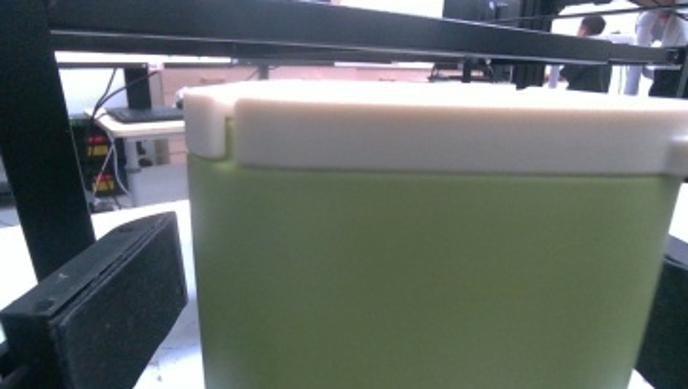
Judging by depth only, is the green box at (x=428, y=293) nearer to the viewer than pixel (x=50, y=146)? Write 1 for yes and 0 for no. 1
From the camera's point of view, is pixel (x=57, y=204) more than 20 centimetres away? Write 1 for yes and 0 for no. 0
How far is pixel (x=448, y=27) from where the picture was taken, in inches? Roughly 6.9 inches from the viewpoint.
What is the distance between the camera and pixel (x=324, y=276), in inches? It's about 1.7 inches away.
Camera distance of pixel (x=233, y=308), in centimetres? Maybe 4.8 centimetres.
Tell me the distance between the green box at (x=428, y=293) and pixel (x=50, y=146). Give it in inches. About 3.9 inches apart.
